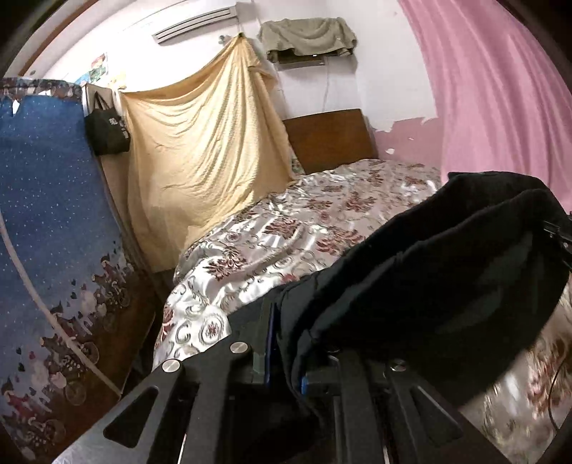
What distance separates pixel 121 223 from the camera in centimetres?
106.7

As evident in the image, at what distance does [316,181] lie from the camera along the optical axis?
1.449 metres

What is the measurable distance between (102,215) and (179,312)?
813mm

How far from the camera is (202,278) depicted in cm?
58.5

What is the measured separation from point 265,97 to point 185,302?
1.580 m

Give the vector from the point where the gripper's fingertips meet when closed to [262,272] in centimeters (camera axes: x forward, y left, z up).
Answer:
(48.7, 6.3, -3.5)

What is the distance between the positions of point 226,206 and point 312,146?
900mm

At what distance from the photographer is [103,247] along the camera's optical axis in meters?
0.764

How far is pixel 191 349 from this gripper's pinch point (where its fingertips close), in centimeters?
36.2

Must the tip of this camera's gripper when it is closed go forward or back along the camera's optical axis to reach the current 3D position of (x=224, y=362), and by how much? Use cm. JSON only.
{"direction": "back", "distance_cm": 6.3}

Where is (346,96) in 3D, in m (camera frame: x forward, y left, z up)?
(1.526, -0.524, 1.299)

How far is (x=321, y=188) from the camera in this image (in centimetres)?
131.3

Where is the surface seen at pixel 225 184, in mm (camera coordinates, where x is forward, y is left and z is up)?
(1243, 355, 377)

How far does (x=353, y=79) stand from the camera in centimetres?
146.2

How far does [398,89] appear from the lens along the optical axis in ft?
3.523

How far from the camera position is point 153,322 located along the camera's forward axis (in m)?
1.043

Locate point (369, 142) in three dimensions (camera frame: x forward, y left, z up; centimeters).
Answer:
(164.9, -72.4, 90.5)

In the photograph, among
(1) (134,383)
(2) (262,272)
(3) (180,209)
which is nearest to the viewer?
(2) (262,272)

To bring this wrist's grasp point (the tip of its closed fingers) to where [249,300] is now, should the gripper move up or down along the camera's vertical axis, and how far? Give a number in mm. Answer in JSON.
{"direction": "down", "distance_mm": 92}

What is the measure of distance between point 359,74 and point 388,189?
1.274 metres

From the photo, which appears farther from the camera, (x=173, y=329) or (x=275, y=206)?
(x=275, y=206)

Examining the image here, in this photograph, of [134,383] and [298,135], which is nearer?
[134,383]

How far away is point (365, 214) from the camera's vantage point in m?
0.810

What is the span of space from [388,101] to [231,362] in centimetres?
181.9

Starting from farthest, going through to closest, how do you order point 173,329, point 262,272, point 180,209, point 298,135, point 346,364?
point 298,135
point 180,209
point 262,272
point 173,329
point 346,364

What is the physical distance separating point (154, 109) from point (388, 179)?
66.36 inches
